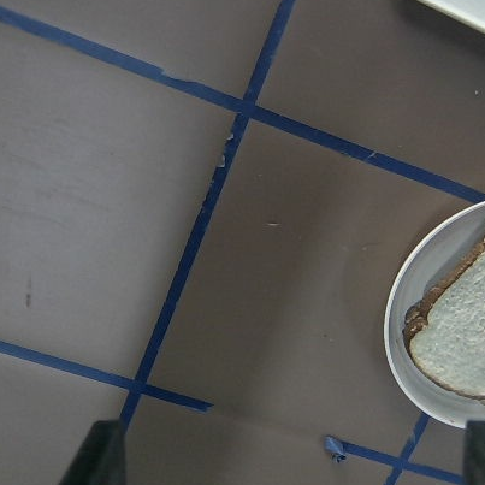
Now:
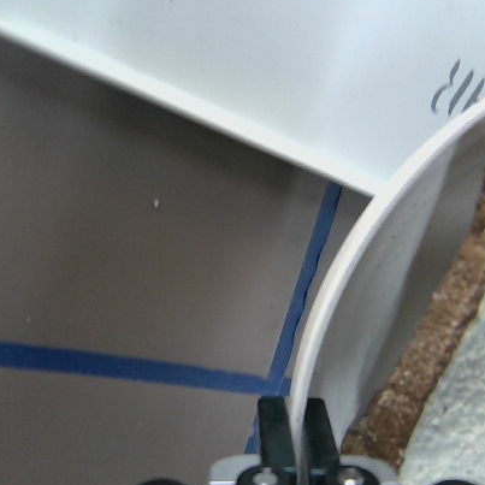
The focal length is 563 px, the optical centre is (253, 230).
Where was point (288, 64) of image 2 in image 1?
out of view
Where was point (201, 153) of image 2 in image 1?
out of view
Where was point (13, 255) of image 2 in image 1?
[401, 109]
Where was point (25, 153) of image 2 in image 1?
[418, 55]
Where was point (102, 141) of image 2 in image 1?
[457, 51]
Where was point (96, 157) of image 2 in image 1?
[452, 60]
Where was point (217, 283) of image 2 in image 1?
out of view
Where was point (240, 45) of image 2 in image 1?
out of view
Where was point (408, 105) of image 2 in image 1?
out of view
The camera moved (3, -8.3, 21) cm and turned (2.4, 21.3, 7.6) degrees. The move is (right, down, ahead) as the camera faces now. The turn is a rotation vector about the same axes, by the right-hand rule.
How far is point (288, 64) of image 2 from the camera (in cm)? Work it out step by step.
In image 1: out of view, so can't triangulate
Depth ≈ 23.5 cm
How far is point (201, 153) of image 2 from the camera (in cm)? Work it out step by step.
In image 1: out of view, so can't triangulate
Depth ≈ 23.0 cm
